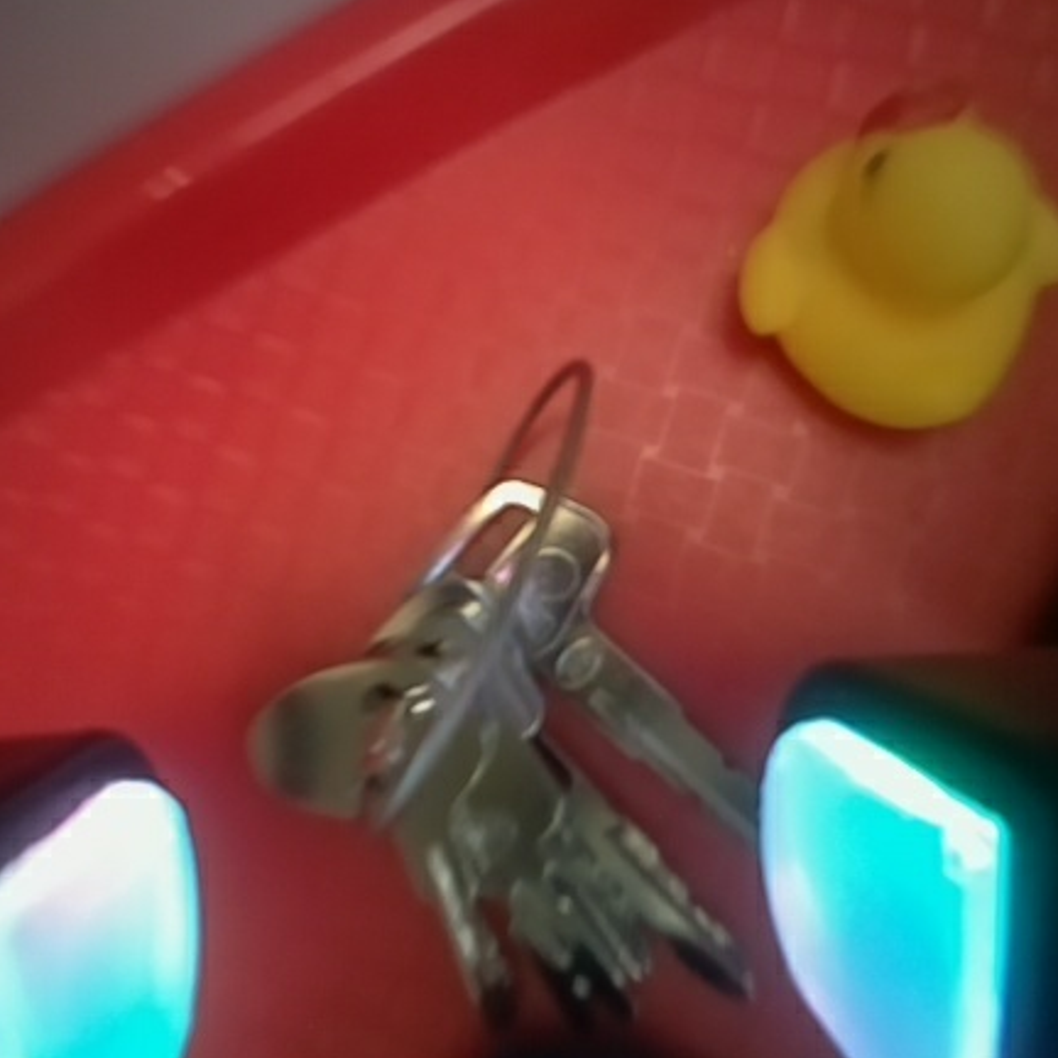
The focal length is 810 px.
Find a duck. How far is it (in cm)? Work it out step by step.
Position in the image: (900, 265)
Opposite edges: (809, 381), (1018, 146)
Apparent size = sqrt((1018 - 809)**2 + (381 - 146)**2) = 314 px
Physical size ~ 3.1 cm
Depth = focal length * physical size / apparent size = 810 * 3.1 / 314 = 8.0 cm
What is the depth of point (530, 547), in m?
0.101
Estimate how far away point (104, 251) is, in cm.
10.8
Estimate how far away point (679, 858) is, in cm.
9.7
